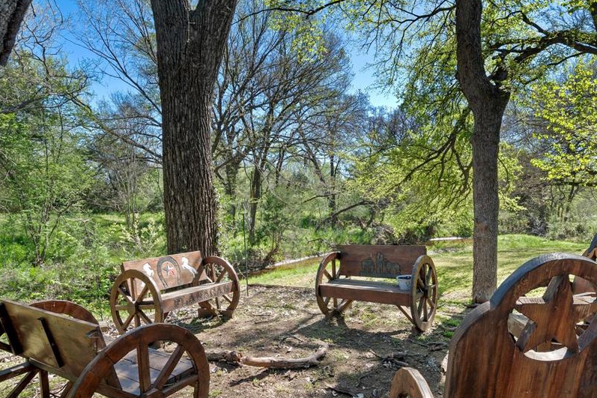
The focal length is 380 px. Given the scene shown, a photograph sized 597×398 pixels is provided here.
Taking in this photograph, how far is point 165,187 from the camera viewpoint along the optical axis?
5701 millimetres

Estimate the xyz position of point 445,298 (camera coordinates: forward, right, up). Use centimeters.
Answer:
(660, 266, -180)

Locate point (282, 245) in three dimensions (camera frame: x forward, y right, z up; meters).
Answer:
(13.27, -0.55, -1.64)

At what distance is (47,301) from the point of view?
2801mm

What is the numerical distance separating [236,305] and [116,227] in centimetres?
563

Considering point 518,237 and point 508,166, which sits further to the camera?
point 518,237

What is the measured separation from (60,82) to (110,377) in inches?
294

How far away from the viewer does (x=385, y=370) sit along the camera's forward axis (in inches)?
137

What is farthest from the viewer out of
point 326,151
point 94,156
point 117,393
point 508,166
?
point 326,151

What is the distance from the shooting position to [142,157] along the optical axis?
12.8 meters

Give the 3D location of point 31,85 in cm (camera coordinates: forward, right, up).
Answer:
(771, -512, 218)

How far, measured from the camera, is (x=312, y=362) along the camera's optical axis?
3.58 meters

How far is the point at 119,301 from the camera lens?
23.8 ft

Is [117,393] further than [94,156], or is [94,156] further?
[94,156]

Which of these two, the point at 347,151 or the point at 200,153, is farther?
the point at 347,151

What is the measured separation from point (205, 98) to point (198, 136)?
572 millimetres

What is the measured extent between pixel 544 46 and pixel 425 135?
8.42 ft

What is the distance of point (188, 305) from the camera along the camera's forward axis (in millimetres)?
4325

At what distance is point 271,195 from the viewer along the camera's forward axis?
13.3m

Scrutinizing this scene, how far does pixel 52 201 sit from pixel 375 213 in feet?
35.3

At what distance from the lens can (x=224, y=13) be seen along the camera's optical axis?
18.3 feet

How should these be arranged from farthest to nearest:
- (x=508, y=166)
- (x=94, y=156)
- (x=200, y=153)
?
1. (x=94, y=156)
2. (x=508, y=166)
3. (x=200, y=153)

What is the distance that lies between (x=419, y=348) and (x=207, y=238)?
3.32 meters
